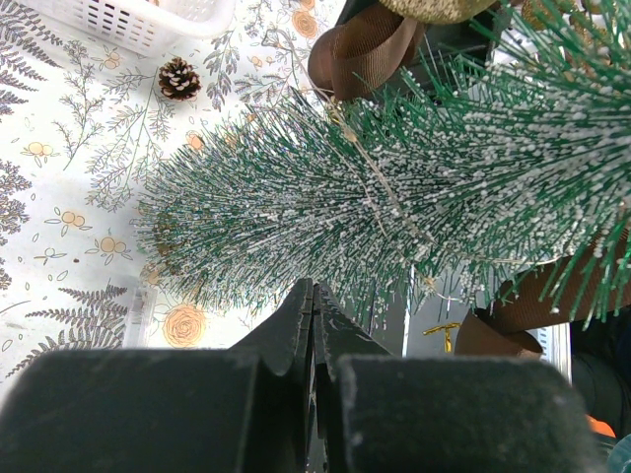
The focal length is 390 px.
- To head to the basket seen at <148, 20>, should the tree move down or up in the image? Answer in JSON.
- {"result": "up"}
- vertically in the picture, does the tree go down or up to reach the pine cone? Answer in JSON.
- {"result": "up"}
- Which side is the basket seen at <148, 20> on compared to the tree in the image, right or left? Answer in JSON.
- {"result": "left"}
- Is the pine cone thinner than 2 cm in width? Answer in JSON.
- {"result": false}
- From the camera's view, compared with the pine cone, is the tree right or left? Answer in JSON.
- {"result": "right"}
- Looking at the tree, would the pine cone have to come closer to the camera or go farther from it to end up there? Answer in JSON.
- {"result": "closer"}
- Does moving the basket seen at <148, 20> to where the tree is mean moving it farther from the camera or closer to the camera? Answer in JSON.
- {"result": "closer"}
